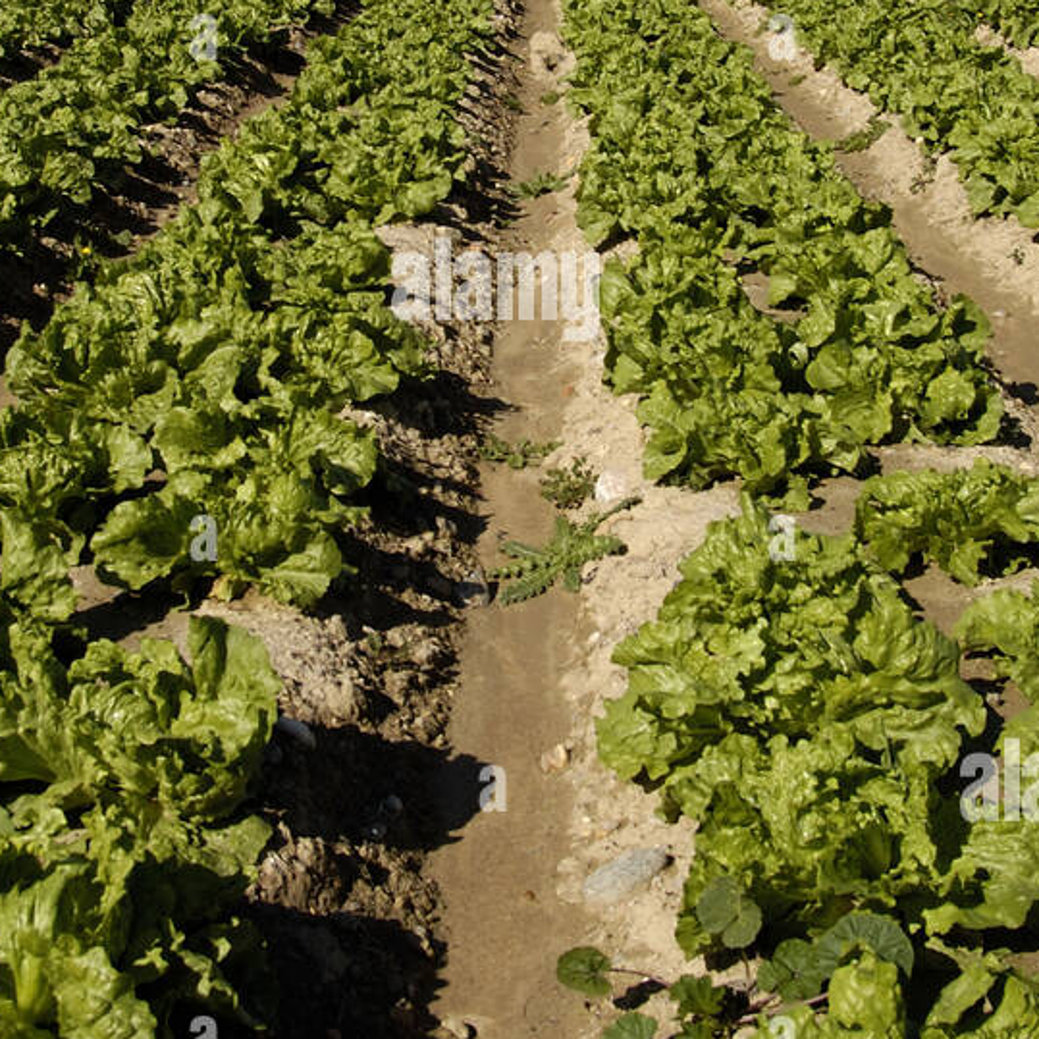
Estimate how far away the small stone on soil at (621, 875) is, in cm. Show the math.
Endpoints: (582, 897), (669, 851)
Physical span ≈ 43.8 cm
Span in the image = √((669 - 582)² + (897 - 851)²) = 98 px
Focal length ≈ 1430 px
Depth = focal length × physical span / span in the image = 1430 × 43.8 / 98 = 639.1 cm
